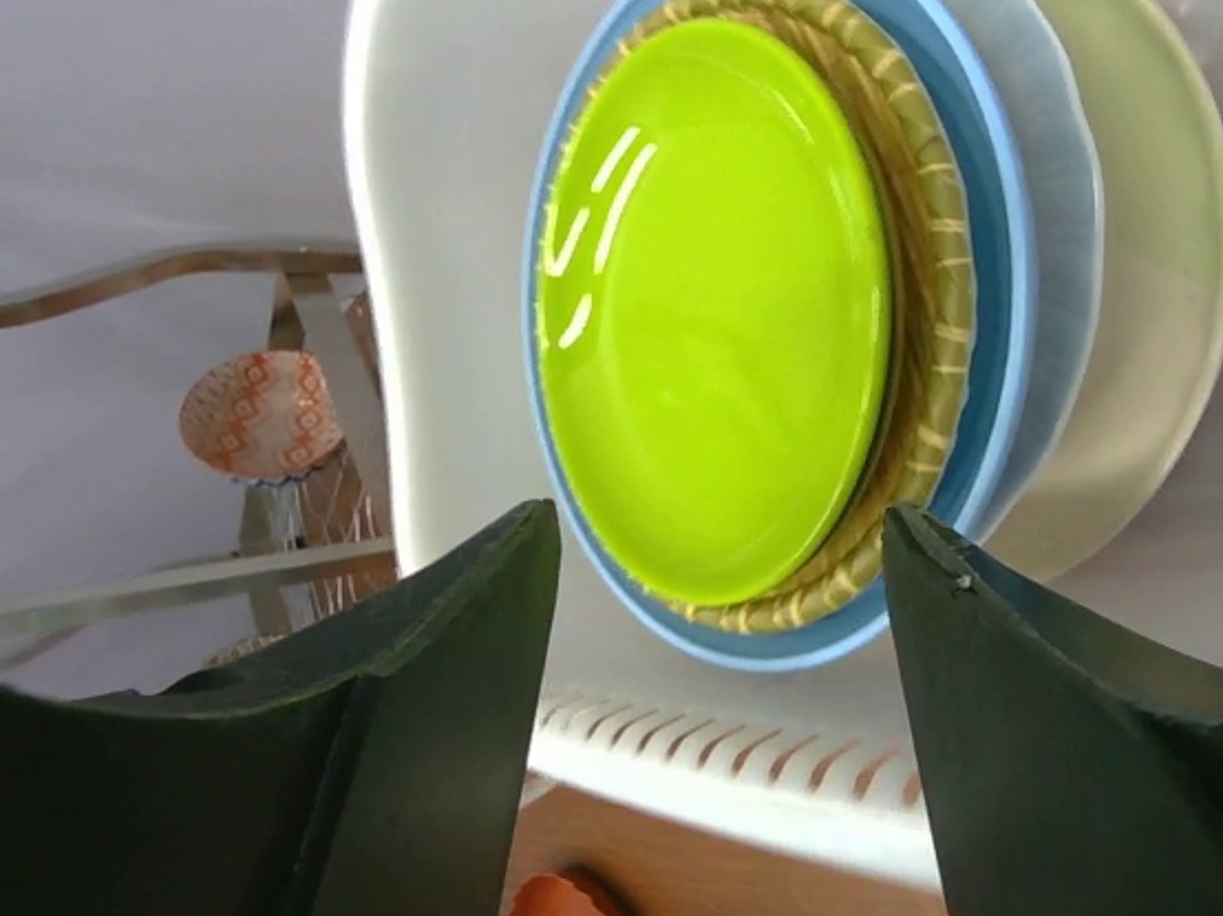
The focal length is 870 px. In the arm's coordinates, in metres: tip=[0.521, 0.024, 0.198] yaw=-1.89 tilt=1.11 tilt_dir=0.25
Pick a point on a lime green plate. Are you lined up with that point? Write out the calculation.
Lime green plate: at (707, 312)
Where the gripper would land if lowered straight down: (1064, 473)
Gap right in the image ≈ -0.063 m
Gap up in the image ≈ 0.043 m
Image right, in the arm's axes = (cos(yaw), sin(yaw)) = (cos(-1.89), sin(-1.89)) = (-0.314, -0.949)
Image up, in the arm's axes = (-sin(yaw), cos(yaw)) = (0.949, -0.314)
Move = gap right × image right + gap up × image up = -0.063 × (-0.314, -0.949) + 0.043 × (0.949, -0.314) = (0.061, 0.046) m
Target = tip + move = (0.521, 0.024) + (0.061, 0.046) = (0.582, 0.070) m
Length of the move = √(0.061² + 0.046²) = 0.076 m
Lined up (within 0.02 m)? 0.076 ≥ 0.02, so no
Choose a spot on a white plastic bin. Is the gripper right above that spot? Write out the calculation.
White plastic bin: at (444, 135)
Where the gripper would land if lowered straight down: (1064, 473)
Gap right in the image ≈ -0.205 m
Gap up in the image ≈ 0.121 m
Image right, in the arm's axes = (cos(yaw), sin(yaw)) = (cos(-1.89), sin(-1.89)) = (-0.314, -0.949)
Image up, in the arm's axes = (-sin(yaw), cos(yaw)) = (0.949, -0.314)
Move = gap right × image right + gap up × image up = -0.205 × (-0.314, -0.949) + 0.121 × (0.949, -0.314) = (0.179, 0.157) m
Target = tip + move = (0.521, 0.024) + (0.179, 0.157) = (0.700, 0.181) m
Length of the move = √(0.179² + 0.157²) = 0.238 m
Lined up (within 0.02 m)? 0.238 ≥ 0.02, so no
